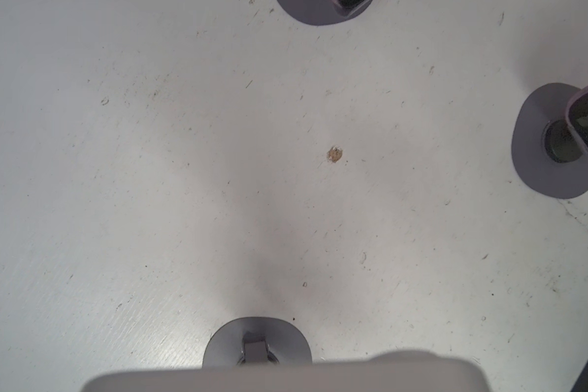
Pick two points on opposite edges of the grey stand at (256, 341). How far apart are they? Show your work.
Actual size ≈ 7.4 cm
Edge pixels: (208, 343), (306, 339)
Apparent size = √((306 - 208)² + (343 - 339)²) = 98 px
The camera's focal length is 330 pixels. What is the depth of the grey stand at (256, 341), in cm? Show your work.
Depth = focal length · actual size / apparent size = 330 · 7.4 / 98 = 24.9 cm
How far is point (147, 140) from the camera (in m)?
0.24
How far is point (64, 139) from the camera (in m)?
0.23
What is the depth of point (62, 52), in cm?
22.8
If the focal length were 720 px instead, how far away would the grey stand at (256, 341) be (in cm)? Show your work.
Depth = focal length · actual size / apparent size = 720 · 7.4 / 98 = 54.4 cm
